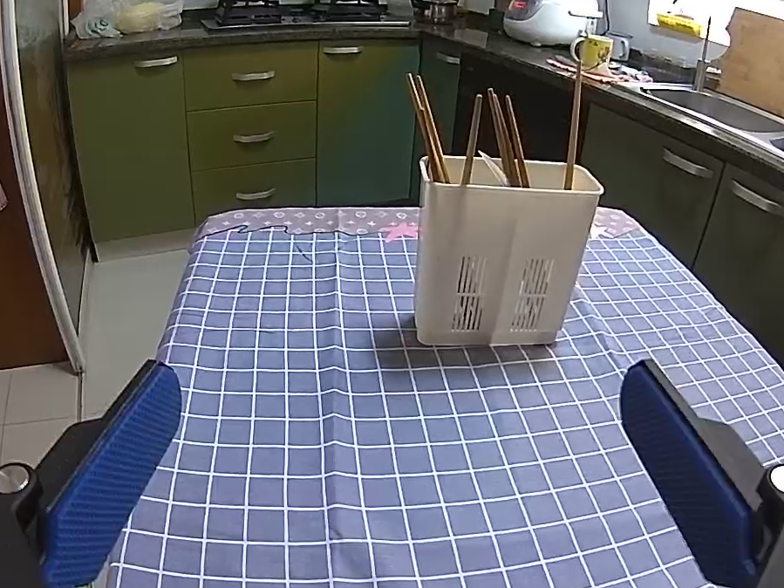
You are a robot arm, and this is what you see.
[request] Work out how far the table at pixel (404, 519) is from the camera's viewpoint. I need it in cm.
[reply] 30.7 cm
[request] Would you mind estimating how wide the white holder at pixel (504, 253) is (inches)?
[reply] 5.4 in
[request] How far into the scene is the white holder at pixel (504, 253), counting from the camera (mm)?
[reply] 423 mm
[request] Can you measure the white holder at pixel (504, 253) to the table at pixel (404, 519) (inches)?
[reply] 8.6 in
